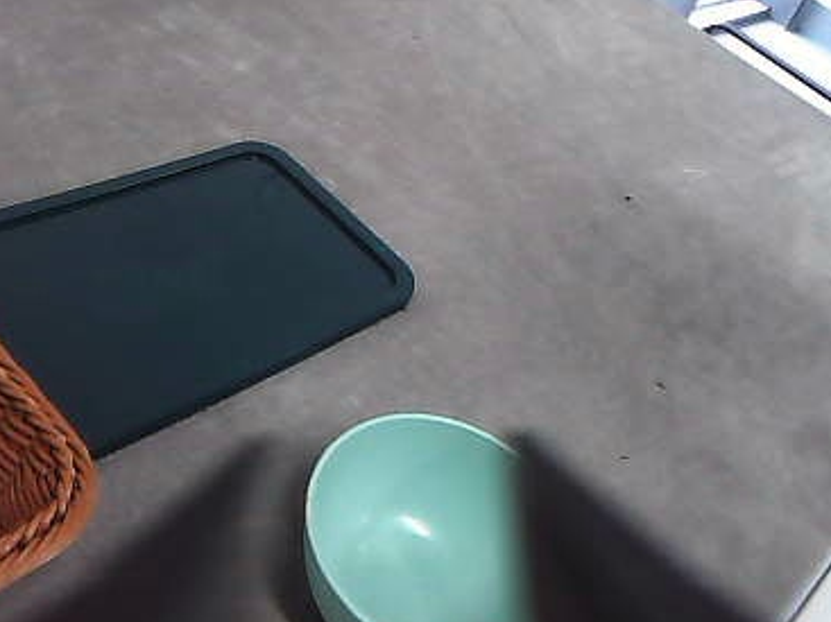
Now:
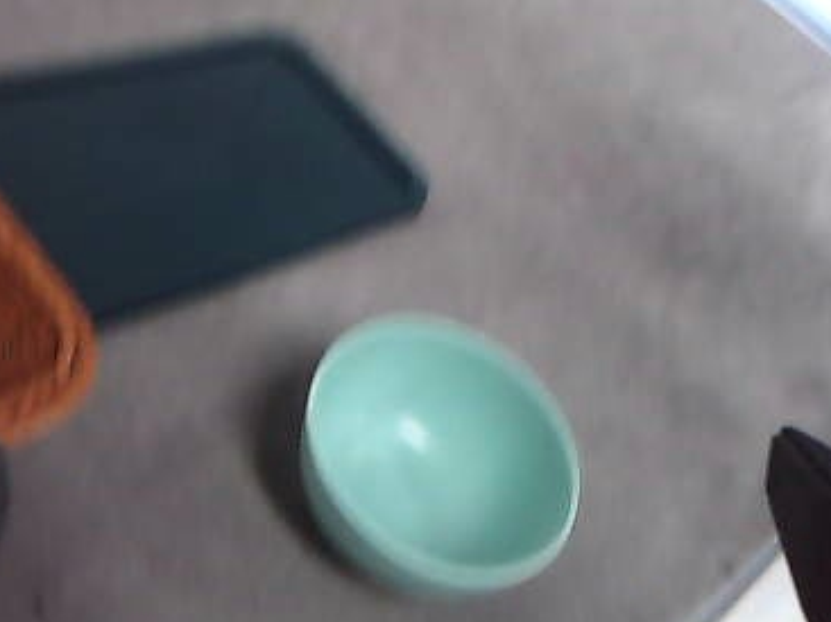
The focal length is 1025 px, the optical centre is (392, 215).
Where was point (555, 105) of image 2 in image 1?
[535, 184]
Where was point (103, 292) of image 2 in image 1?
[101, 419]
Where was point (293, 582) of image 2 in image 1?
out of view
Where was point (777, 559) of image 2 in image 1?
[795, 620]
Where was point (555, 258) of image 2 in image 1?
[547, 336]
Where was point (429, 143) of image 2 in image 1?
[413, 234]
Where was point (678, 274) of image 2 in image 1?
[670, 340]
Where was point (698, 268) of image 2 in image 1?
[690, 331]
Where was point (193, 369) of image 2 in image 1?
[197, 484]
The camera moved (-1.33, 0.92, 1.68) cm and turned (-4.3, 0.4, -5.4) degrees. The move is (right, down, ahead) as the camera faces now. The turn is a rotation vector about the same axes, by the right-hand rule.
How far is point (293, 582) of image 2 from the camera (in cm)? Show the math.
In image 1: out of view, so can't triangulate
Depth by eye ≈ 41.1 cm
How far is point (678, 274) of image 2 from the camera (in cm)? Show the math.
In image 1: (670, 340)
Lens distortion: small
With the camera's turn undone = (670, 340) rotated by (4.3, -0.4, 5.4) degrees = (651, 287)
Disparity in x = 651 − 678 = -27 px
Pixels from centre = 651 − 392 = 259 px
Depth = (focal length × move right − pixels from centre × move ahead) / disparity = (1025 × (-1.33) − 259 × 1.68) / (-27) = (-1363.25 − 435.12) / (-27) = -1798.37 / (-27) = 66.6 cm
